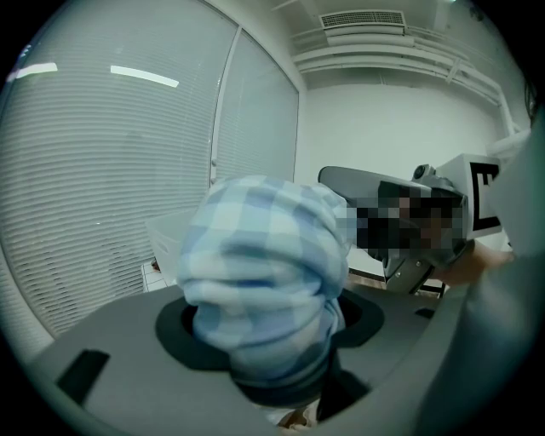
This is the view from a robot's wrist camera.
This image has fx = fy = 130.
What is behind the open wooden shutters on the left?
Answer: There are no wooden shutters on the left; the glass panels there have pale slatted blinds.
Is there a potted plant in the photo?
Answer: No, there isn't.
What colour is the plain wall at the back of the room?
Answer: The back wall is white.
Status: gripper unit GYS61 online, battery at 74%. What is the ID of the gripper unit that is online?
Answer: The gripper unit's ID is GYS61.
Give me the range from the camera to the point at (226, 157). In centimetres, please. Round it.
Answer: 70 cm
